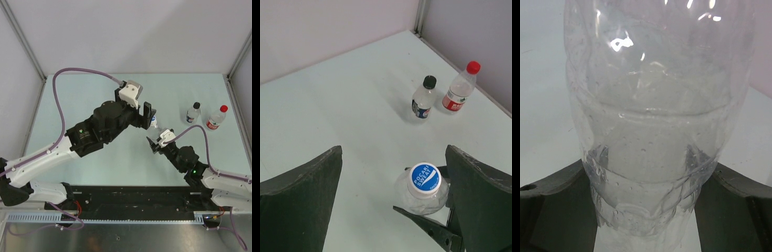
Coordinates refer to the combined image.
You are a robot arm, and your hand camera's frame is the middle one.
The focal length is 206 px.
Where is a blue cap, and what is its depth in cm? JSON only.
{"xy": [424, 177], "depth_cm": 18.5}
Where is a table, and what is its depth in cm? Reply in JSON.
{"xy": [331, 105], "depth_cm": 60.9}
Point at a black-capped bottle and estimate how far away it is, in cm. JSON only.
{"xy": [422, 100], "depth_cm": 52.3}
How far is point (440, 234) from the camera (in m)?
0.253
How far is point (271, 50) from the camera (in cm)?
57.1
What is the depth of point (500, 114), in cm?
66.0
